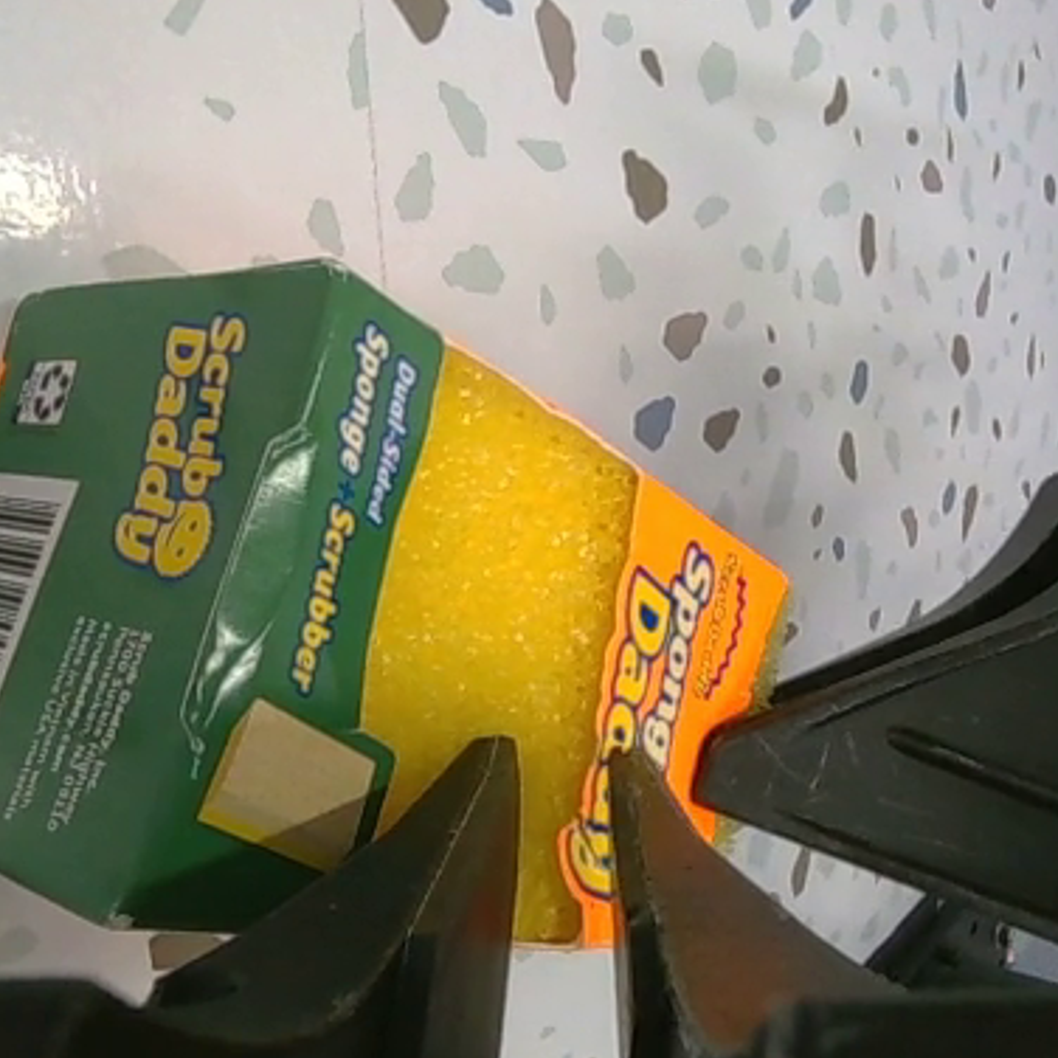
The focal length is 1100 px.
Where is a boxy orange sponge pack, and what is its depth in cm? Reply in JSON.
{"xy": [268, 550], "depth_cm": 11.2}
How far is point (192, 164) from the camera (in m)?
0.17
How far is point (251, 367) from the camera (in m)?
0.12
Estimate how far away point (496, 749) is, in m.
0.14
